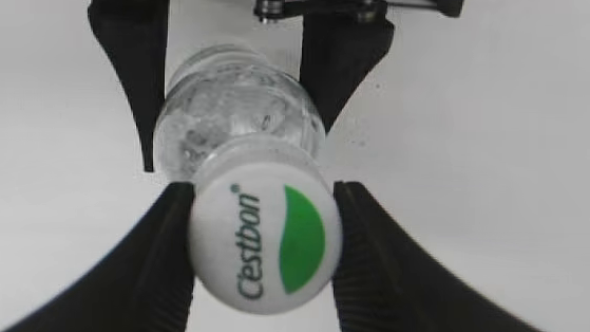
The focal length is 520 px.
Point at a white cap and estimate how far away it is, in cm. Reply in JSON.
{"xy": [264, 229], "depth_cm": 9.5}
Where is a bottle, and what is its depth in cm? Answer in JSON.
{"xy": [262, 187], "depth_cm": 9.5}
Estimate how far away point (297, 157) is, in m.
0.105
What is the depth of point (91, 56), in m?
0.261
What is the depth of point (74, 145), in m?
0.267
